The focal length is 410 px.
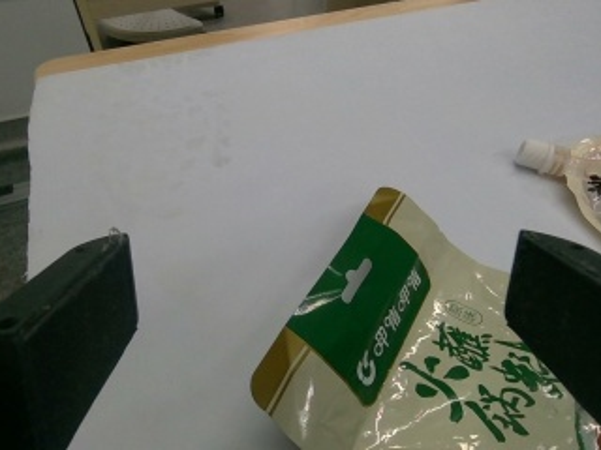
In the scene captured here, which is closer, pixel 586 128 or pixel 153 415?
pixel 153 415

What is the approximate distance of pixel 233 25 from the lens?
195.1 cm

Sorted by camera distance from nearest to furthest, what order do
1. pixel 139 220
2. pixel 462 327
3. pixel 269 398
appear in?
1. pixel 269 398
2. pixel 462 327
3. pixel 139 220

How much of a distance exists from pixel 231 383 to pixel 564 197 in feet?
0.737

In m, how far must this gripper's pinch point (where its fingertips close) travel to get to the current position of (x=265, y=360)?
0.054

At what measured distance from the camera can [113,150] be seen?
0.913 ft

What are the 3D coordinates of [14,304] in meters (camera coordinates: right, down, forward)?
(-0.045, 0.013, 0.062)

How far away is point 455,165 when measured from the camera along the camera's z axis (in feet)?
0.903

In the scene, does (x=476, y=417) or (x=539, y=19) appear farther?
(x=539, y=19)

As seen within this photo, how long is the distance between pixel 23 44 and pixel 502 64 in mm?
1282

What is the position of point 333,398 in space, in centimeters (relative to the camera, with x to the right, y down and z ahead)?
(1.2, 6.5, 15.2)

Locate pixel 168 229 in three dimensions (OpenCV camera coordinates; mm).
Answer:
(-76, 3, 228)

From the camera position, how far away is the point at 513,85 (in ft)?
1.161

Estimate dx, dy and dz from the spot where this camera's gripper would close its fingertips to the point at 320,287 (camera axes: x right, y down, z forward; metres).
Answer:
(0.005, 0.019, 0.056)

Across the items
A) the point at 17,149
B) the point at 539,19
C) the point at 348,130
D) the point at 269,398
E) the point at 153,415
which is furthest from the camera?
the point at 17,149

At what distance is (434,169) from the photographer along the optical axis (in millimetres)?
272

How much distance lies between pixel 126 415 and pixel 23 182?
4.324ft

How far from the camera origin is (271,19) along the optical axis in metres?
2.012

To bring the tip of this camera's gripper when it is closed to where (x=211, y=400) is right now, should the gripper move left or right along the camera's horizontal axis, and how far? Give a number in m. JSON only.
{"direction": "left", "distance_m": 0.040}

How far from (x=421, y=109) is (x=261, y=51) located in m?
0.167

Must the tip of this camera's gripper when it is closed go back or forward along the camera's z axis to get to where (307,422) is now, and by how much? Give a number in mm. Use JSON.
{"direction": "forward", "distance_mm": 29}

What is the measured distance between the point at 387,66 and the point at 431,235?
0.218 m

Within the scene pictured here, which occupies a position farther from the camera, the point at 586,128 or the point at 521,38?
the point at 521,38

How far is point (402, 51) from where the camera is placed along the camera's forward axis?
398 mm

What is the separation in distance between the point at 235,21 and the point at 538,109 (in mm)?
1962

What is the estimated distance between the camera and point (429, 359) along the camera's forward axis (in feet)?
0.586

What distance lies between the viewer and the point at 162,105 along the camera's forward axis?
12.58 inches
